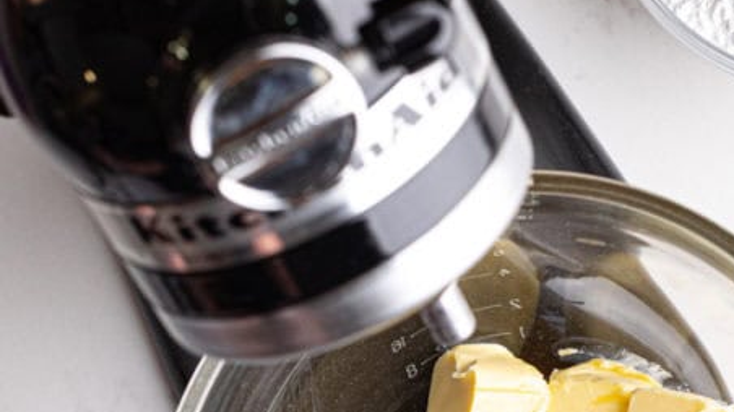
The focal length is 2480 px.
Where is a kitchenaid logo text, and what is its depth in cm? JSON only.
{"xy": [345, 200], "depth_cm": 64.4}
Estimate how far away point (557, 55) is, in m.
0.909
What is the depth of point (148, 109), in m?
0.626
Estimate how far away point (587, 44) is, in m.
0.909
